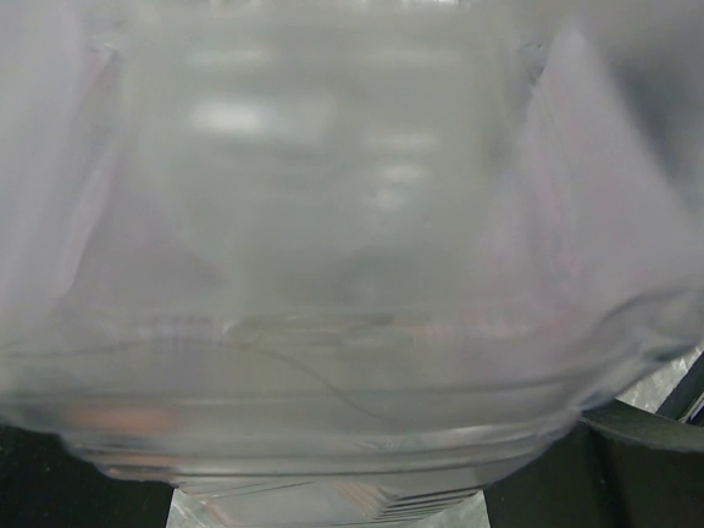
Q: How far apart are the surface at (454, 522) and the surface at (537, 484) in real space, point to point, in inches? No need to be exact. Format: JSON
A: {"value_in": 9}
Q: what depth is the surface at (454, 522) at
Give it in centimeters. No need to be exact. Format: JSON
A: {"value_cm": 28}
